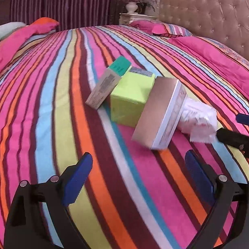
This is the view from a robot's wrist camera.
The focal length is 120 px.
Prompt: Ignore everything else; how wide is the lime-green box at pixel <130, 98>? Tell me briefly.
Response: Probably around 4.7 cm.

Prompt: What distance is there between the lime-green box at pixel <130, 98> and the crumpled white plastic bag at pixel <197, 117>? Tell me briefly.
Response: Approximately 9.4 cm.

